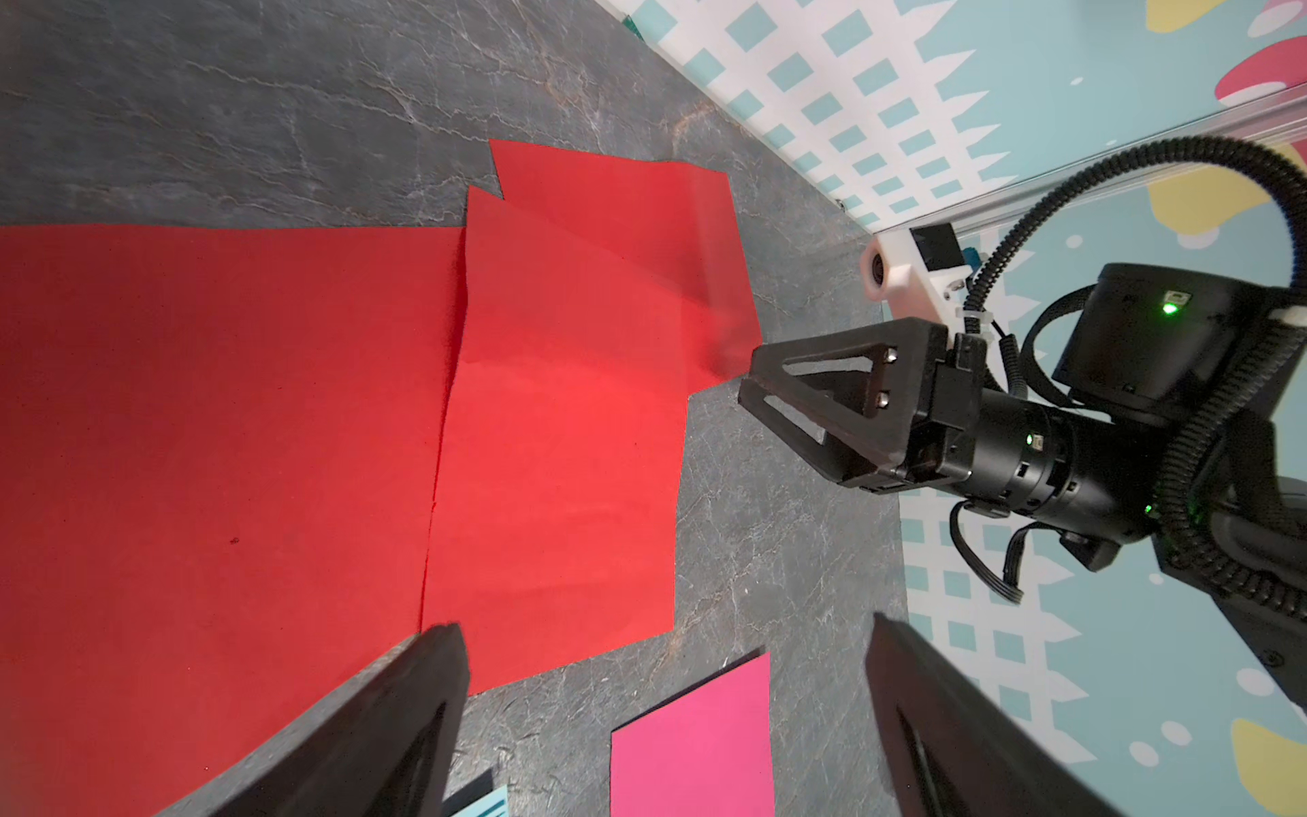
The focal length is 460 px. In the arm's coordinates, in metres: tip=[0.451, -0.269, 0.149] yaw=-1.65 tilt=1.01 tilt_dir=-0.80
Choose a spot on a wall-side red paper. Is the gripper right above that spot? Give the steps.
Wall-side red paper: pixel (224, 370)
Going straight down, the gripper lands at: (426, 584)
Offset right in the picture ≈ -0.070 m
Offset up in the picture ≈ 0.070 m
Picture right, in the arm's axes = (cos(yaw), sin(yaw)) = (cos(-1.65), sin(-1.65)) = (-0.079, -0.997)
Picture up, in the arm's axes = (-sin(yaw), cos(yaw)) = (0.997, -0.079)
Move = offset right × picture right + offset up × picture up = -0.070 × (-0.079, -0.997) + 0.070 × (0.997, -0.079) = (0.075, 0.064) m
Goal = tip + move = (0.451, -0.269) + (0.075, 0.064) = (0.526, -0.205) m
Distance to move = √(0.075² + 0.064²) = 0.099 m
Lined up (within 0.02 m)? 0.099 ≥ 0.02, so no
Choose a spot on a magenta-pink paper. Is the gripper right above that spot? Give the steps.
Magenta-pink paper: pixel (691, 756)
Going straight down, the gripper lands at: (426, 584)
Offset right in the picture ≈ 0.165 m
Offset up in the picture ≈ -0.112 m
Picture right, in the arm's axes = (cos(yaw), sin(yaw)) = (cos(-1.65), sin(-1.65)) = (-0.079, -0.997)
Picture up, in the arm's axes = (-sin(yaw), cos(yaw)) = (0.997, -0.079)
Move = offset right × picture right + offset up × picture up = 0.165 × (-0.079, -0.997) + (-0.112) × (0.997, -0.079) = (-0.125, -0.156) m
Goal = tip + move = (0.451, -0.269) + (-0.125, -0.156) = (0.326, -0.425) m
Distance to move = √((-0.125)² + (-0.156)²) = 0.200 m
Lined up (within 0.02 m)? 0.200 ≥ 0.02, so no
